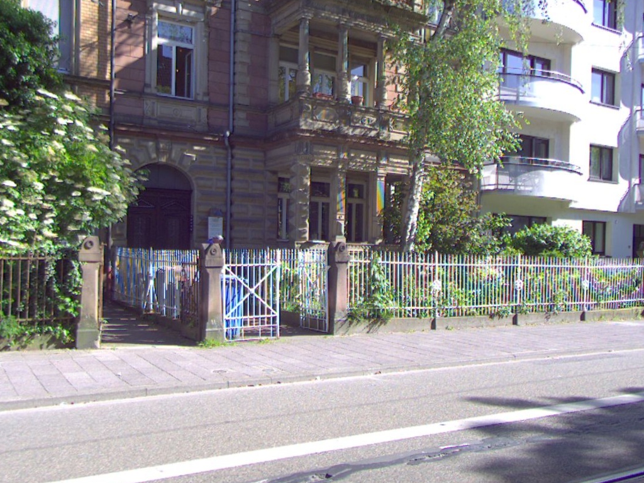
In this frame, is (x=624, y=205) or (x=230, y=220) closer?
(x=230, y=220)

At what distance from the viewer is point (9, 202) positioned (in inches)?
379

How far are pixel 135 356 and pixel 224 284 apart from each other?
99.3 inches

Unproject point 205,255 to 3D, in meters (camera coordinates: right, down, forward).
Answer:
(-1.86, 0.21, 9.72)

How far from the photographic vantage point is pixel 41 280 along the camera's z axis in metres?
8.57

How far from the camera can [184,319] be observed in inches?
395

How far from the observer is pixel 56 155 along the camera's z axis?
10393mm

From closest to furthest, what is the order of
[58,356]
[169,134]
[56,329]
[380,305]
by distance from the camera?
[58,356]
[56,329]
[380,305]
[169,134]

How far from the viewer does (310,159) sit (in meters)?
16.2

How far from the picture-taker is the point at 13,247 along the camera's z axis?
9.61 metres

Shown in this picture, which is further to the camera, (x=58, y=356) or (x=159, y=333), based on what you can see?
(x=159, y=333)

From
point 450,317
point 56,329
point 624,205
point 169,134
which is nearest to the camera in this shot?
point 56,329

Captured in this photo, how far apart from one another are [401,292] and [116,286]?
22.0 ft

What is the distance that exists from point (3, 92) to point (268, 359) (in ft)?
27.8

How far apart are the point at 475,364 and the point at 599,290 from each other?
8896mm

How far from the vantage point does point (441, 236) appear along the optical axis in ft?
58.9

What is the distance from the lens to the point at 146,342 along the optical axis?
8.97m

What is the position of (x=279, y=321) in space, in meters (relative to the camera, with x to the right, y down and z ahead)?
(-0.83, 1.46, 11.83)

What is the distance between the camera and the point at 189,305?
10.3 metres

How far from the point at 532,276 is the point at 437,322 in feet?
10.9

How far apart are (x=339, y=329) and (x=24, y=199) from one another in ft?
19.2

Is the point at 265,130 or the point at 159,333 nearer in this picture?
the point at 159,333

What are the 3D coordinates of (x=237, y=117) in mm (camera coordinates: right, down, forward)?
(-2302, -3214, 16617)
